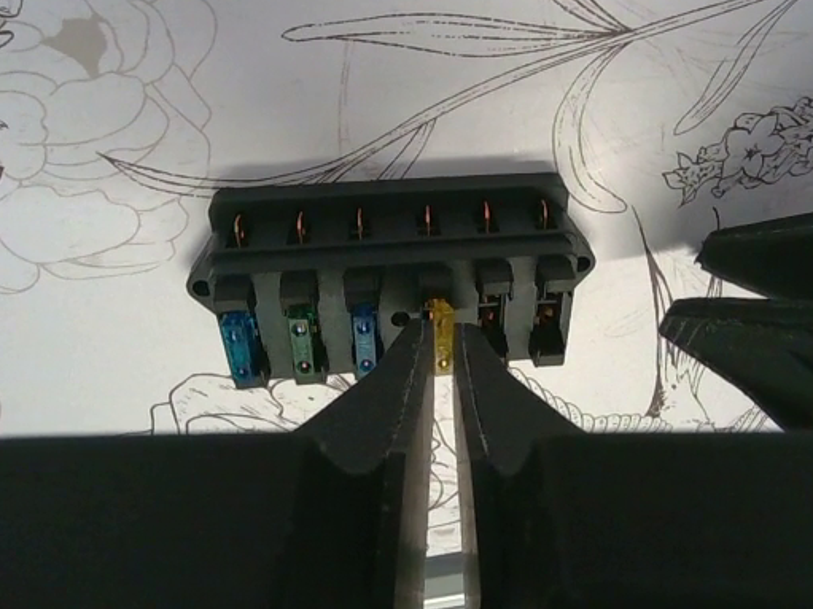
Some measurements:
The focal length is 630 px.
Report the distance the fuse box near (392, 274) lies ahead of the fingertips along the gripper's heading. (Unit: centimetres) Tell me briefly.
Still 1.3 cm.
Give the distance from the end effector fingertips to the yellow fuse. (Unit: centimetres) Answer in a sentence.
It's 0.5 cm.
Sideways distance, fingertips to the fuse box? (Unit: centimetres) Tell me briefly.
Just about 0.8 cm to the left.
